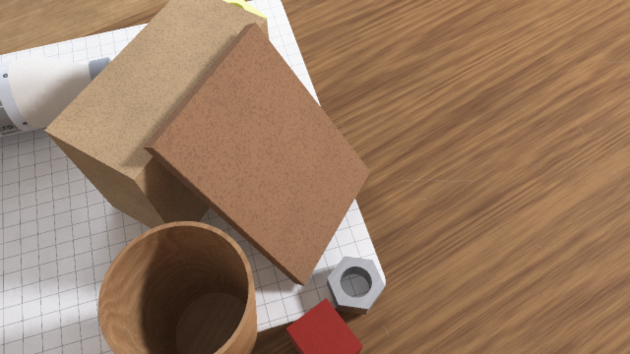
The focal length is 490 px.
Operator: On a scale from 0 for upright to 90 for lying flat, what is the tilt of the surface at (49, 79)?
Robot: 59 deg
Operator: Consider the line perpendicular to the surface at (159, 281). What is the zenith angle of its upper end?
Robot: 85 deg
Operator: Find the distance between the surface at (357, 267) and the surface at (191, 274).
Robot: 10.5 cm
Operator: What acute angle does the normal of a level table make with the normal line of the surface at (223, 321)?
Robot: 0 deg
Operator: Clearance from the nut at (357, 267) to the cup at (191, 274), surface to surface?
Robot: 4.9 cm
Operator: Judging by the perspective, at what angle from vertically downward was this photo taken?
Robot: 28 deg
